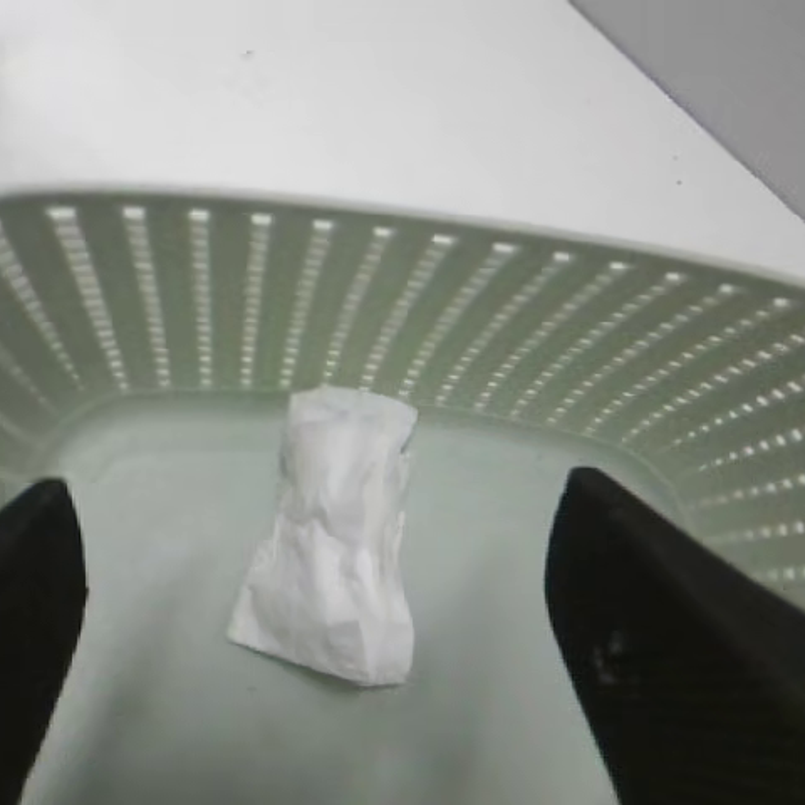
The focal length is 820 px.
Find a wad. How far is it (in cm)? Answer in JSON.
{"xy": [312, 502], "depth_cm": 19.5}
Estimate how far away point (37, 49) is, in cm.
24.6
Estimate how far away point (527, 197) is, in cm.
25.5
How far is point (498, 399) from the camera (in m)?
0.216
